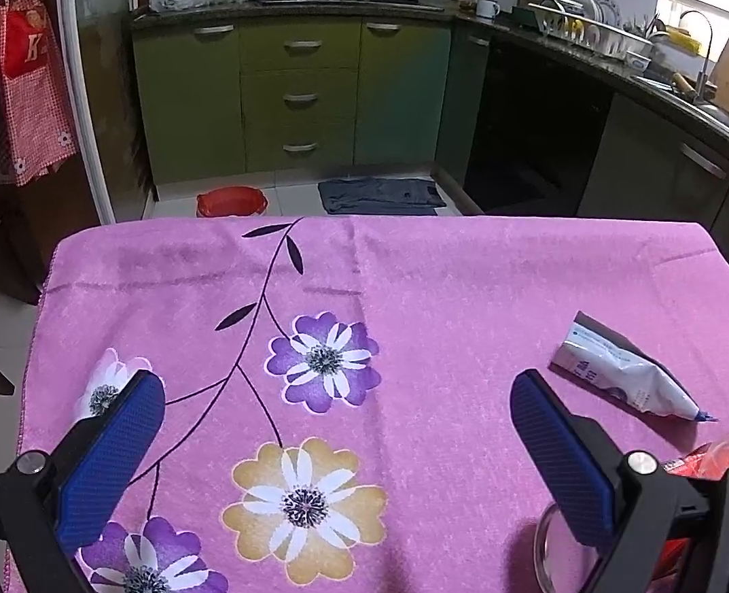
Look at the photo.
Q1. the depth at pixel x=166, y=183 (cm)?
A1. ~157.7 centimetres.

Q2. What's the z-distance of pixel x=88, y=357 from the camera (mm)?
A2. ~212 millimetres.

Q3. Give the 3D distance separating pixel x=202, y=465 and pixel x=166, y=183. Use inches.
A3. ~66.2 inches.

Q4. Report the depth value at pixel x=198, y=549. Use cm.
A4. ~15.0 centimetres.

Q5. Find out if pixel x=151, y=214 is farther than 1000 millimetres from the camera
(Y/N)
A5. Y.

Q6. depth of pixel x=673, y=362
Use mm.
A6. ~244 millimetres.

